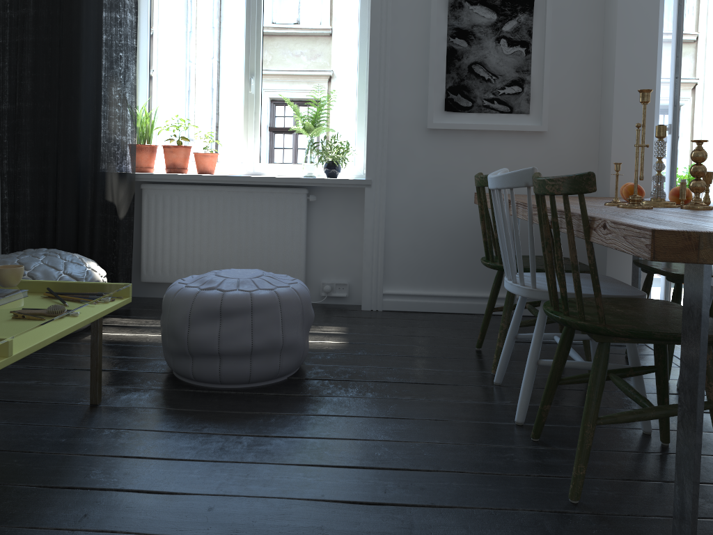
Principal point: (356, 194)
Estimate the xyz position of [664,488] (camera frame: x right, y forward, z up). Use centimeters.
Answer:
(81, 162, -78)

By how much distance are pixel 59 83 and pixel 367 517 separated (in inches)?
119

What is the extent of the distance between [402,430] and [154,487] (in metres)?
0.76

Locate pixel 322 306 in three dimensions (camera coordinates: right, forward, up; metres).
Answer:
(-0.21, 3.67, -0.67)

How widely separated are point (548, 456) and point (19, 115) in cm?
325

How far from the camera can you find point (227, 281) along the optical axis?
2.36 metres

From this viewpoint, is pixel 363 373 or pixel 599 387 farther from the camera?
pixel 363 373

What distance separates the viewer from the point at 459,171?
11.7 feet

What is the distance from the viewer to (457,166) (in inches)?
141

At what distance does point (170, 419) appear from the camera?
1.97 m

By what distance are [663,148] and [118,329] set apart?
2575 millimetres

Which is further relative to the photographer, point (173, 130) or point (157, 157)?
point (157, 157)

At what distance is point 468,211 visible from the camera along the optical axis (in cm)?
359

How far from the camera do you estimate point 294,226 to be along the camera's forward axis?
365 cm

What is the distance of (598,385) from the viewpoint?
5.09 ft

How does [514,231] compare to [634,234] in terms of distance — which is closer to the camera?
[634,234]

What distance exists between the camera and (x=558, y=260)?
1.63 metres

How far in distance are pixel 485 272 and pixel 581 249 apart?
1.86 ft

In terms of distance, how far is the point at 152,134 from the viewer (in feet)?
12.9

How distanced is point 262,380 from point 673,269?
1730mm

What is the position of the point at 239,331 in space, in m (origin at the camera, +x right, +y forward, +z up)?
(-0.43, 2.23, -0.50)

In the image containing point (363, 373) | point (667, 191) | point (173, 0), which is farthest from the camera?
point (173, 0)

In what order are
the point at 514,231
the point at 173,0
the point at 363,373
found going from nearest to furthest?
1. the point at 514,231
2. the point at 363,373
3. the point at 173,0
